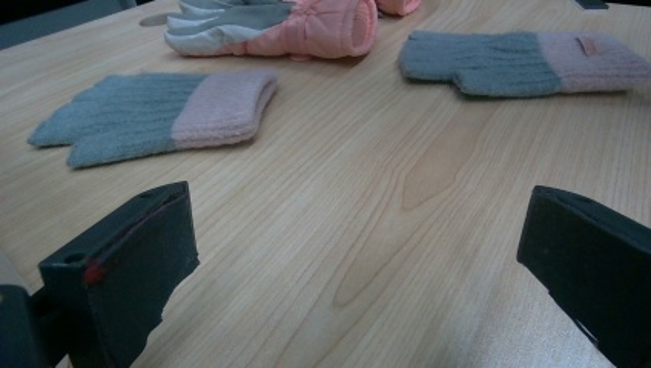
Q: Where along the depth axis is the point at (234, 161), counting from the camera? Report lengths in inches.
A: Maybe 7.8 in.
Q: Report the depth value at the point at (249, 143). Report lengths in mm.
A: Maybe 210 mm.
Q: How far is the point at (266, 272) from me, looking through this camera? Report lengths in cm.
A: It's 14.1 cm away.
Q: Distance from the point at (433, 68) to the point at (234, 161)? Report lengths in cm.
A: Roughly 16.1 cm.
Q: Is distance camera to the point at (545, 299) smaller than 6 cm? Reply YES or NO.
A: NO
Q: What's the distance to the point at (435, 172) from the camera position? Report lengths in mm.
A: Maybe 179 mm.
